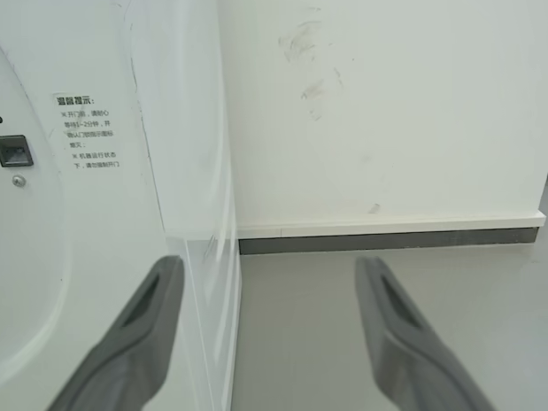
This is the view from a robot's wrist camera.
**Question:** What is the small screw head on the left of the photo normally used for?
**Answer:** Fastening parts together

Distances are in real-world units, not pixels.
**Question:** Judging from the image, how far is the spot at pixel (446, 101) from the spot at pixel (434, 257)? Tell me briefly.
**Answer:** roughly 0.348 metres

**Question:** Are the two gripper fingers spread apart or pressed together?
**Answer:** They are spread apart.

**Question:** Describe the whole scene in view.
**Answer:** A white appliance with printed Chinese text stands on the left, next to a pale wall with dark smudges and a grey strip along its base. A plain grey surface stretches out in front of the wall. Two grey gripper fingers reach in from the bottom of the picture.

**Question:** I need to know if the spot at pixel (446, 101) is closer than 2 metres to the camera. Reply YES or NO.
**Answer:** YES

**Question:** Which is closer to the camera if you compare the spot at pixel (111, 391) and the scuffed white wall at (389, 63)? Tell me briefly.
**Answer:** The spot at pixel (111, 391), it seems.

